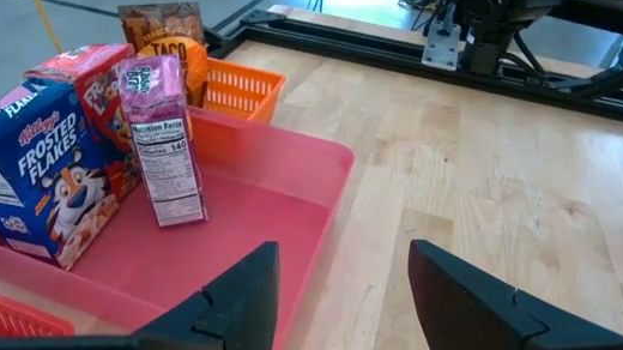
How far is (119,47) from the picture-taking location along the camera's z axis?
309mm

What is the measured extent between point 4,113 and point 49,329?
124 mm

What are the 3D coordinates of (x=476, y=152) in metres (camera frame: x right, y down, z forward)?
(0.189, -0.025, 0.449)

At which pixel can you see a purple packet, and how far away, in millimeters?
(164, 140), 262 millimeters

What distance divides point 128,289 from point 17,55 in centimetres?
260.3

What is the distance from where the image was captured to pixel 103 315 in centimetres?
25.7

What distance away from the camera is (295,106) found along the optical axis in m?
0.493

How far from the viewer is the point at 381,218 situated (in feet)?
1.178

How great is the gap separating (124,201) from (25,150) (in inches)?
4.78

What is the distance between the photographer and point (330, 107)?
497 millimetres

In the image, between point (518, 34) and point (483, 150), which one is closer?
point (483, 150)

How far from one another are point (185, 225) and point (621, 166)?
19.25 inches

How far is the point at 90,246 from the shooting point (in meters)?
0.307

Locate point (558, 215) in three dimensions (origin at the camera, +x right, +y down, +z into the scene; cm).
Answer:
(24.4, 4.0, 38.2)

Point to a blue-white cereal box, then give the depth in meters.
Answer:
[22, 172], 0.231 meters

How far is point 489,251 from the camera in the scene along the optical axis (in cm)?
34.1

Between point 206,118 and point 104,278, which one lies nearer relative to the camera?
point 104,278

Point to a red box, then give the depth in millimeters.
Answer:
(86, 74), 272 millimeters

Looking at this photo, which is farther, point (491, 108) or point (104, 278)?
point (491, 108)

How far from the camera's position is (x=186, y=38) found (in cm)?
40.4

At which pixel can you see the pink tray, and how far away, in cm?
(315,163), 34.8 cm
